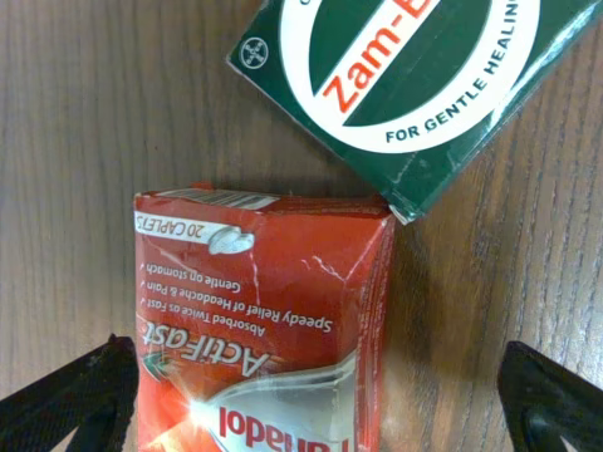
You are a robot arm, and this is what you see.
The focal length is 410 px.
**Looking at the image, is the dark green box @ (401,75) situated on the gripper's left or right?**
right

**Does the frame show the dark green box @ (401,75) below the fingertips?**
no

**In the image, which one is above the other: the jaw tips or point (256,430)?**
the jaw tips

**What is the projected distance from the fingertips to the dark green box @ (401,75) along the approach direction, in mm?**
~23 millimetres

